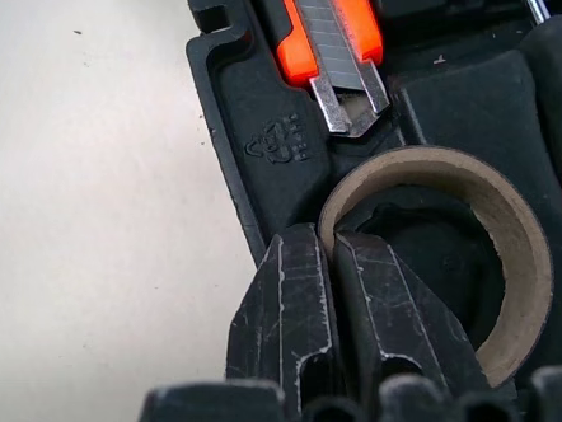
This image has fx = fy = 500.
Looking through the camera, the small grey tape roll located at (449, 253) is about 128 millimeters away.
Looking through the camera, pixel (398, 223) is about 131 millimeters away.
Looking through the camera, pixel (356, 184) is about 119 millimeters away.
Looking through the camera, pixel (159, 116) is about 161 millimeters away.
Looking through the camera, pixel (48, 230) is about 150 millimeters away.
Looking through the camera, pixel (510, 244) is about 121 millimeters away.
